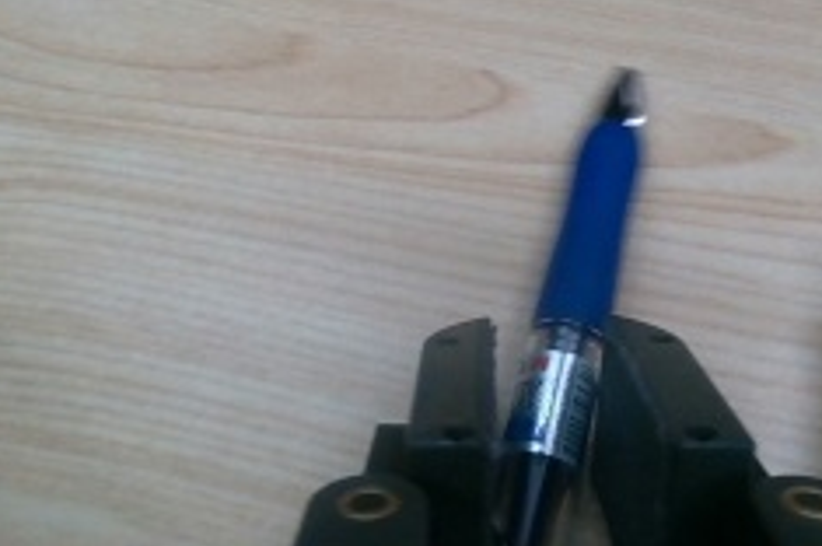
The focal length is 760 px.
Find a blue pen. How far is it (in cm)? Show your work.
Pixel: (547, 432)
Endpoints: (511, 416), (590, 433)
Apparent size = √((590 − 511)² + (433 − 416)²) = 81 px
Actual size ≈ 1.0 cm
Depth = focal length × actual size ÷ apparent size = 760 × 1.0 ÷ 81 = 9.4 cm
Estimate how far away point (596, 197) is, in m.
0.117
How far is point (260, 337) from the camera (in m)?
0.121
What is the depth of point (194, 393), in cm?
11.7
